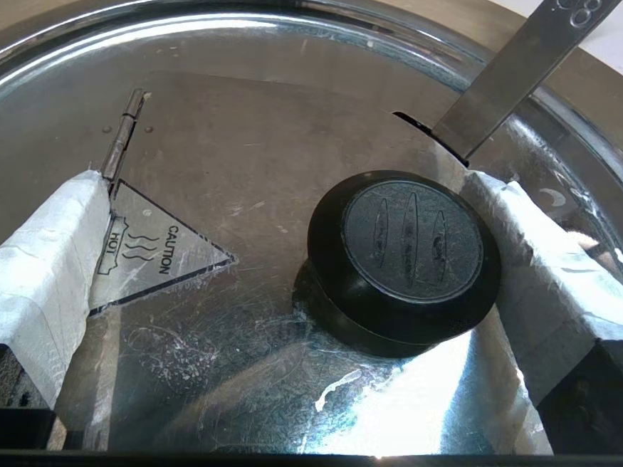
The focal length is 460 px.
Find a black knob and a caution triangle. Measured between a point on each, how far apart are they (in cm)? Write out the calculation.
Black knob: at (403, 265), depth: about 10.6 cm
Caution triangle: at (159, 254), depth: about 13.3 cm
Difference in the image plane: about 6.1 cm
Depth difference = 13.3 - 10.6 = 2.7 cm
Distance = sqrt(difference in the image plane^2 + depth difference^2) = sqrt(6.1^2 + 2.7^2) = 6.7 cm
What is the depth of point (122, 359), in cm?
11.7
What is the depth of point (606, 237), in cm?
14.4
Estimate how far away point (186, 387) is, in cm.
11.4
